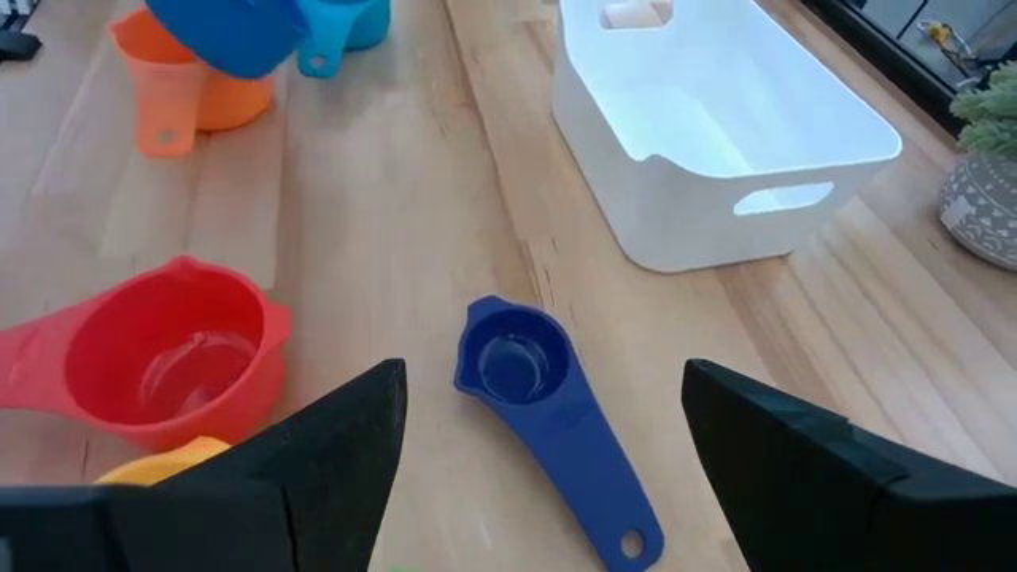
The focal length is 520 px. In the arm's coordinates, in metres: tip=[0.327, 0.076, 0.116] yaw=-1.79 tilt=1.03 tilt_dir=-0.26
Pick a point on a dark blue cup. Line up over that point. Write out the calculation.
Dark blue cup: at (517, 364)
Where the gripper would land: (508, 532)
Gap right in the image ≈ 0.004 m
Gap up in the image ≈ 0.075 m
Image right, in the arm's axes = (cos(yaw), sin(yaw)) = (cos(-1.79), sin(-1.79)) = (-0.217, -0.976)
Image up, in the arm's axes = (-sin(yaw), cos(yaw)) = (0.976, -0.217)
Move = gap right × image right + gap up × image up = 0.004 × (-0.217, -0.976) + 0.075 × (0.976, -0.217) = (0.072, -0.020) m
New position = tip + move = (0.327, 0.076) + (0.072, -0.020) = (0.399, 0.056) m
Length of the move = √(0.072² + (-0.020)²) = 0.075 m
Lined up before the move (within 0.02 m)? 0.075 ≥ 0.02, so no
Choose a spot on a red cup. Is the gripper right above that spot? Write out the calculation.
Red cup: at (167, 353)
Where the gripper would land: (508, 532)
Gap right in the image ≈ -0.161 m
Gap up in the image ≈ 0.070 m
Image right, in the arm's axes = (cos(yaw), sin(yaw)) = (cos(-1.79), sin(-1.79)) = (-0.217, -0.976)
Image up, in the arm's axes = (-sin(yaw), cos(yaw)) = (0.976, -0.217)
Move = gap right × image right + gap up × image up = -0.161 × (-0.217, -0.976) + 0.070 × (0.976, -0.217) = (0.103, 0.142) m
New position = tip + move = (0.327, 0.076) + (0.103, 0.142) = (0.430, 0.218) m
Length of the move = √(0.103² + 0.142²) = 0.175 m
Lined up (within 0.02 m)? 0.175 ≥ 0.02, so no
